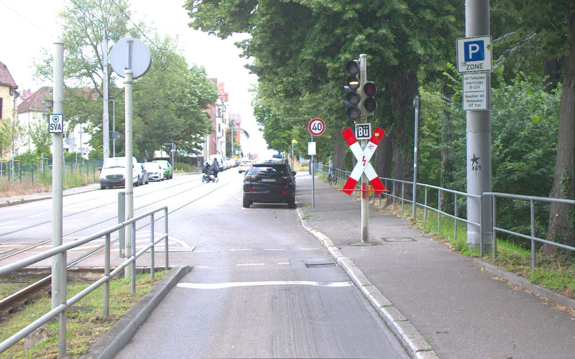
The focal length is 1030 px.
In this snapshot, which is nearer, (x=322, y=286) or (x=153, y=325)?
(x=153, y=325)

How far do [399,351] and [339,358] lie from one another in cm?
59

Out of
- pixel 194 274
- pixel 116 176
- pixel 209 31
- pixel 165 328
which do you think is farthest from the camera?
pixel 116 176

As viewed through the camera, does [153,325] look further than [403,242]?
No

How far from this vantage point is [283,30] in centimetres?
2681

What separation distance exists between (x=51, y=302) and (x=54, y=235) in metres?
9.54

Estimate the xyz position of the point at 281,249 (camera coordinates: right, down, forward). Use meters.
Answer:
(-0.08, 1.39, 19.51)

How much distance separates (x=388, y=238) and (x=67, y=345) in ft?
38.7

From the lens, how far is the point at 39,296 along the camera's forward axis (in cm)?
1442

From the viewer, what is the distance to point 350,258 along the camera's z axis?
17.1 metres

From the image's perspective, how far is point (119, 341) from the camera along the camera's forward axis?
8614 mm

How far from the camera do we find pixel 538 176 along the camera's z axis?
855 inches

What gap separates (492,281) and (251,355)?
5.08 metres

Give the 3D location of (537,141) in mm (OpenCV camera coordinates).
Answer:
(5582, -747, 22745)

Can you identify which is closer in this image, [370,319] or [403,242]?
[370,319]

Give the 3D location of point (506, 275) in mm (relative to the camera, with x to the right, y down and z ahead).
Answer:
(2703, 1217, 12534)

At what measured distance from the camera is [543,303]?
34.5ft

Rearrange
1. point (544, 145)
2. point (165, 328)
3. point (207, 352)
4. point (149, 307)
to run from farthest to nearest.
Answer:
point (544, 145) → point (149, 307) → point (165, 328) → point (207, 352)

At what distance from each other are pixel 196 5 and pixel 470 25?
8.68 m

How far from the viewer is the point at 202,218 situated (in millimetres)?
29386

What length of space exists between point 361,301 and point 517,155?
10737 mm

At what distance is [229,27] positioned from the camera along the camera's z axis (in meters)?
28.6

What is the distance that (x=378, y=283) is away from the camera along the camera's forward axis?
12945mm
